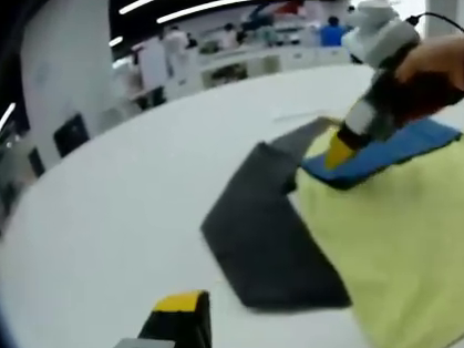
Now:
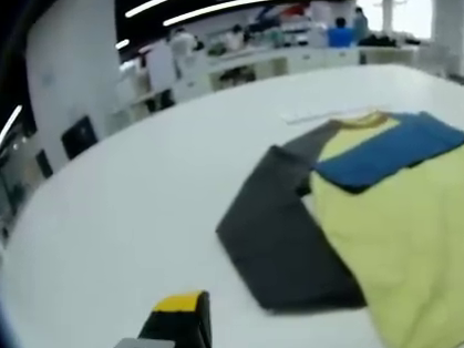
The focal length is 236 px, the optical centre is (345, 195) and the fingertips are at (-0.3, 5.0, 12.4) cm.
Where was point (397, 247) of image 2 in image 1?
[382, 245]
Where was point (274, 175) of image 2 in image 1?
[260, 172]
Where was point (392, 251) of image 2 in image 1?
[378, 249]
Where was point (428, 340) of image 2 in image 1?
[414, 341]
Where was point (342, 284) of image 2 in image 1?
[327, 282]
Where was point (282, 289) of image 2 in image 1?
[266, 287]
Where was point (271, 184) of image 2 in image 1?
[257, 181]
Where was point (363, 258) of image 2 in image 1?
[348, 257]
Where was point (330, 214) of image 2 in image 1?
[315, 211]
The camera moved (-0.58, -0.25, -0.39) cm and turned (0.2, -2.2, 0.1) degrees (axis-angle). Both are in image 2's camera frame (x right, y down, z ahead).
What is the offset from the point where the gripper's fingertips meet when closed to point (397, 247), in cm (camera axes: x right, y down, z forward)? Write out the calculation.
Match in image 1: (382, 245)
Lens distortion: small
With the camera's turn undone = (382, 245) rotated by (-0.2, 2.2, -0.1) degrees = (391, 246)
Parallax in x = 391 - 397 = -6 px, too small to triangulate
Estimated depth ~ 22.3 cm
Right of the camera ~ 5.0 cm
Down from the camera ~ 5.1 cm
Offset = (right, down, depth) - fingertips = (5.0, 5.1, 22.3) - (-0.3, 5.0, 12.4) = (5.3, 0.1, 9.9) cm
Between the fingers? no
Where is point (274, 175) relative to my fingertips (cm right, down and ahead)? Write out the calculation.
Match in image 1: (260, 172)
Lens distortion: small
With the camera's turn undone = (260, 172) rotated by (-0.2, 2.2, -0.1) degrees = (270, 173)
Parallax in x = 270 - 274 = -4 px, too small to triangulate
Estimated depth ~ 31.2 cm
Right of the camera ~ -9.8 cm
Down from the camera ~ -2.7 cm
Offset = (right, down, depth) - fingertips = (-9.8, -2.7, 31.2) - (-0.3, 5.0, 12.4) = (-9.5, -7.7, 18.8) cm
Between the fingers? no
